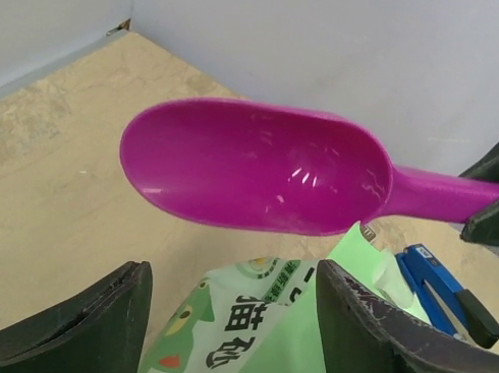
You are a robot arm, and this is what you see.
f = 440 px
[INFO] true width of the magenta plastic scoop: 5.7 centimetres
[INFO] depth reading for the magenta plastic scoop: 19.4 centimetres
